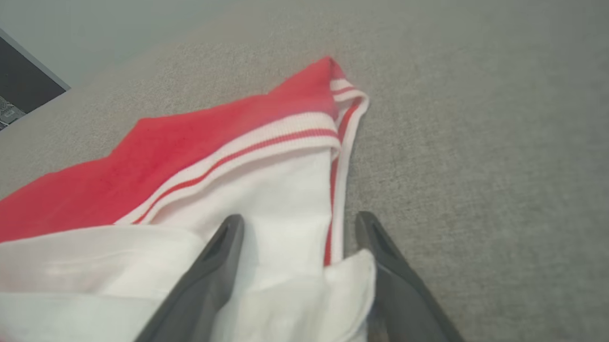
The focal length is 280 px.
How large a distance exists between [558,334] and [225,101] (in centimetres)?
17.1

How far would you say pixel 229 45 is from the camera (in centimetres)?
21.6

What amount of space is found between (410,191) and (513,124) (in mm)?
42

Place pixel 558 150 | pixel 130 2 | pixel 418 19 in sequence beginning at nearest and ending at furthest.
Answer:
pixel 558 150 < pixel 418 19 < pixel 130 2

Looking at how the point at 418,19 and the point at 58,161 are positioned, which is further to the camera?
the point at 58,161

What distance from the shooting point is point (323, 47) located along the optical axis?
164mm

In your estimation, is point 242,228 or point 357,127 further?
point 357,127

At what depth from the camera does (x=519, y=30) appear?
0.122 metres

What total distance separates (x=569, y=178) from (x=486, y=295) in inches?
1.73

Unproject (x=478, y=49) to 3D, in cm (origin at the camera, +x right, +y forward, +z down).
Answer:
(7.3, 12.3, -5.1)

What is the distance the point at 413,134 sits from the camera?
108mm

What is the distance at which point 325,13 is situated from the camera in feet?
0.624

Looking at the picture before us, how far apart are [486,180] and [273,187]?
70 mm

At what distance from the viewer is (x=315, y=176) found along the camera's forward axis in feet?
0.328

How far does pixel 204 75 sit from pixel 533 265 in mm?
206

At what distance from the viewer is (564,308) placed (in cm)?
6.6

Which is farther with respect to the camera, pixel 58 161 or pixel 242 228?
pixel 58 161

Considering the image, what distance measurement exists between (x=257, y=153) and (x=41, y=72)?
0.889 meters

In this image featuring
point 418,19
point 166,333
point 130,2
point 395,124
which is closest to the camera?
point 166,333

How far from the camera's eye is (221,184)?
11.0 cm

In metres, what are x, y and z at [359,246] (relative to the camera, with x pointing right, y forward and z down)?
(0.018, 0.090, 0.025)

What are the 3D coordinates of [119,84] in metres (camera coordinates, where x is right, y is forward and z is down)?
(-0.179, 0.269, -0.084)

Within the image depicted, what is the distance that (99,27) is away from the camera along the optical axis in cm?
61.4
